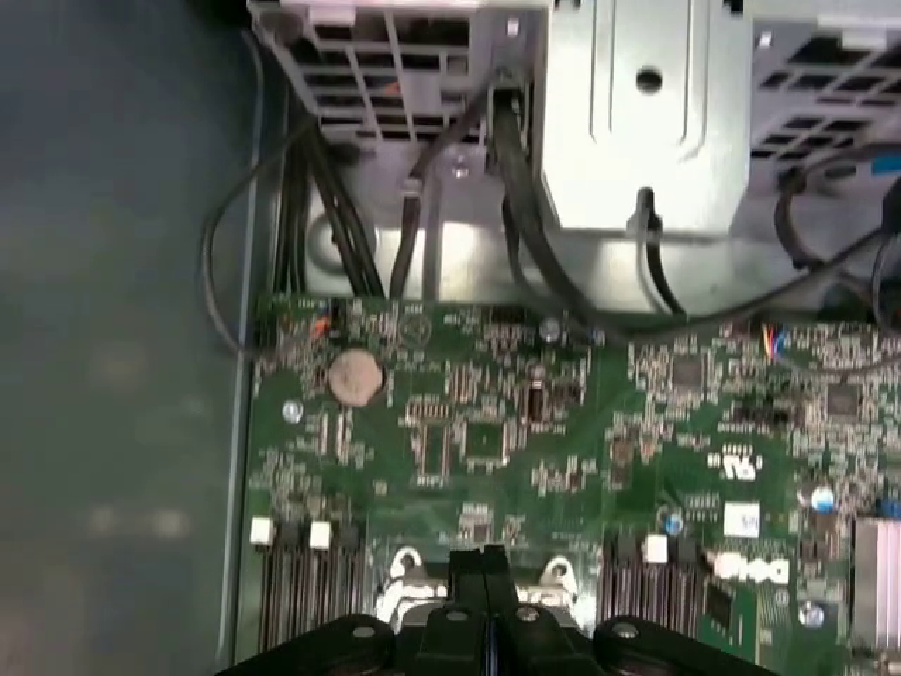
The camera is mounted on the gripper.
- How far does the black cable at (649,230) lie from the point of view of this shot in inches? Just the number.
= 5.1
